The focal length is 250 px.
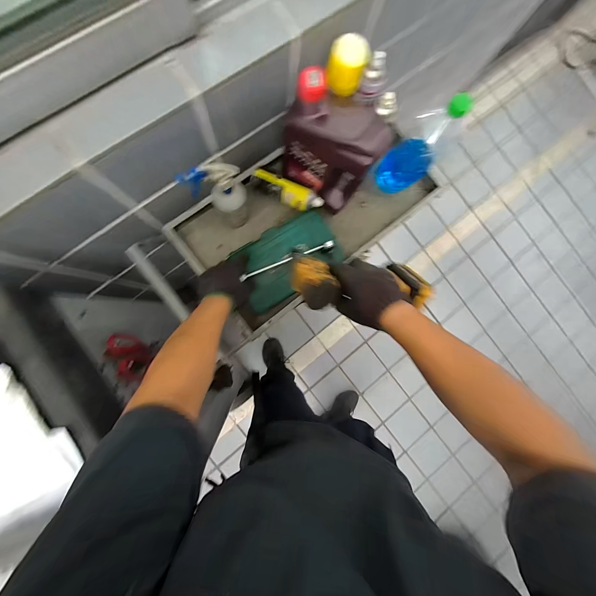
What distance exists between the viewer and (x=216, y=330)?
0.45m

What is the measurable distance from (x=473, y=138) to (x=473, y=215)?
46.1 centimetres

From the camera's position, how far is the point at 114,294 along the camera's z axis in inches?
30.45

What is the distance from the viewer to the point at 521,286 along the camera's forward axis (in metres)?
1.55

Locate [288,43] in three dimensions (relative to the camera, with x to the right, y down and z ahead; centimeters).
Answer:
(-1.7, -44.8, 44.1)

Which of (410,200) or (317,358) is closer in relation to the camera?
(410,200)

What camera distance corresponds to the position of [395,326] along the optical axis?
1.242 ft

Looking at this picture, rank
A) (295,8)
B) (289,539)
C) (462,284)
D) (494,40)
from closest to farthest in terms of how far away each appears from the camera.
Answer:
(289,539) → (295,8) → (494,40) → (462,284)

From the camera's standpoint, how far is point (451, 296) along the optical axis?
4.946 ft

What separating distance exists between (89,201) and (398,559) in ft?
2.39

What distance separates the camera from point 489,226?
159.3 centimetres

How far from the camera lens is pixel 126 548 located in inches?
7.08

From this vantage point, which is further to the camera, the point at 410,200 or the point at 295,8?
the point at 410,200

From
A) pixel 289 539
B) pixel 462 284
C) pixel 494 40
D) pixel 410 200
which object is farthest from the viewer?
pixel 462 284

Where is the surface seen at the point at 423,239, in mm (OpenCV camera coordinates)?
(732, -341, 1463)

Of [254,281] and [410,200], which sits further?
[410,200]

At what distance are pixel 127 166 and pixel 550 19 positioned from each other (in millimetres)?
2475

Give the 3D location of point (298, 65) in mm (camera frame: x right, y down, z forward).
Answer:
(0, -460, 496)

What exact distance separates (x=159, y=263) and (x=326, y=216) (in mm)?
658

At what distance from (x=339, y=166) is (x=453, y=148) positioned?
5.051 feet

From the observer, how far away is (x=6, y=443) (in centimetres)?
42.8

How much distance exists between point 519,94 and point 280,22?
2.04 m

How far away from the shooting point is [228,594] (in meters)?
0.17
